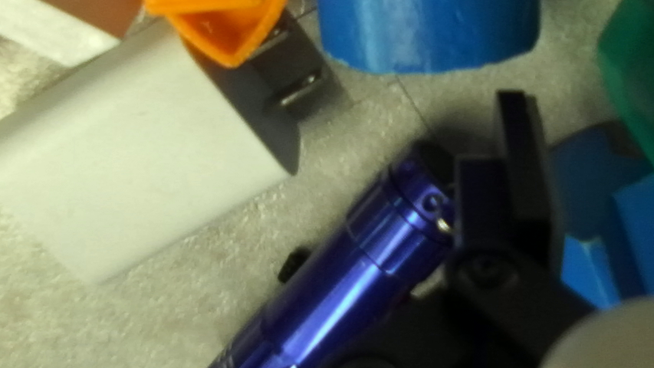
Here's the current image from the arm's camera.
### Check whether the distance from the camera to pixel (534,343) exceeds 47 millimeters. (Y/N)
Y

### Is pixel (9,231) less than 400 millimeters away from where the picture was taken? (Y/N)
Y

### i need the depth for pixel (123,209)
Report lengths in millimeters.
roughly 176 millimeters

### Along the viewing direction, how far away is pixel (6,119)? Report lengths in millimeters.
roughly 184 millimeters

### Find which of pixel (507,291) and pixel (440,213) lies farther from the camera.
pixel (440,213)

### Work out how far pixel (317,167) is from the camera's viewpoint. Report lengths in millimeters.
roughly 200 millimeters

